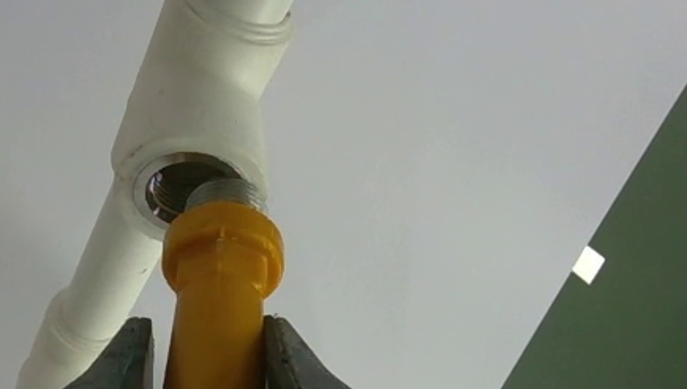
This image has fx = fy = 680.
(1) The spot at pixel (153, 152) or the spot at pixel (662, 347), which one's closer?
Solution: The spot at pixel (153, 152)
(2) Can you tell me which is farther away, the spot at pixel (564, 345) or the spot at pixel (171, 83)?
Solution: The spot at pixel (564, 345)
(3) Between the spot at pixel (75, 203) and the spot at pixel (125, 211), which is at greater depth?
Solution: The spot at pixel (75, 203)
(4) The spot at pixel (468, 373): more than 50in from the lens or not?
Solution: No
